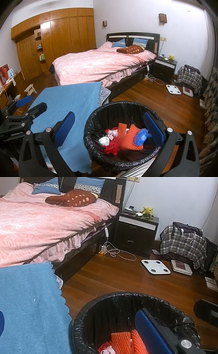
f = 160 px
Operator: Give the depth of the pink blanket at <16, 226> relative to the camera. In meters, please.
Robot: 0.85 metres
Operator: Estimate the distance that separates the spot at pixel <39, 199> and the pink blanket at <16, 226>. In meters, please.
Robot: 1.17 metres
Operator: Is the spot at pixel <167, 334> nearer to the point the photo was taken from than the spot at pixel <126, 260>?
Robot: yes
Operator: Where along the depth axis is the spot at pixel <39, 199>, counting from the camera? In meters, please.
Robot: 1.81 metres
